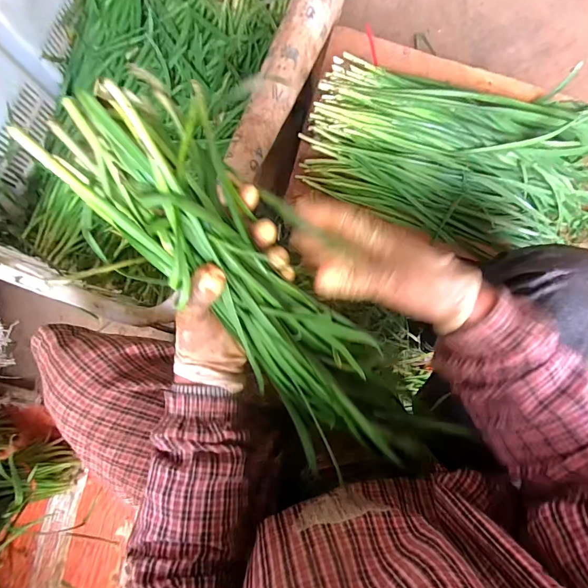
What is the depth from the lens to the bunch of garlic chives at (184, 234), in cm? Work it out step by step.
Edges: (87, 92), (413, 455)
Real span across the view: about 42.6 cm
Span in pixels = sqrt((413 - 87)^2 + (455 - 92)^2) = 488 px
Focal length: about 380 px
Depth = focal length * real span / span in pixels = 380 * 42.6 / 488 = 33.2 cm
